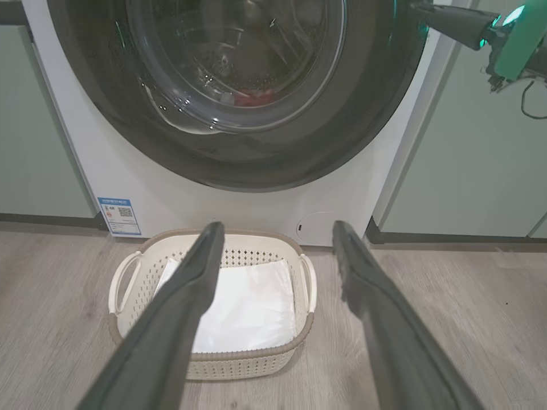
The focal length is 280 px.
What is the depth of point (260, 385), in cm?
46.9
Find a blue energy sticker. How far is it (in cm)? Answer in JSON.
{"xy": [118, 216], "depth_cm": 63.0}
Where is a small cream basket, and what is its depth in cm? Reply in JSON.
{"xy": [243, 365], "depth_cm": 40.3}
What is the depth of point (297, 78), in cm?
45.6
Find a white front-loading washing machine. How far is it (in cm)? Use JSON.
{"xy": [163, 200], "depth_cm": 59.9}
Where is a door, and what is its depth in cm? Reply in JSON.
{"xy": [334, 136], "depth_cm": 46.6}
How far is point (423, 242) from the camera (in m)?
0.795
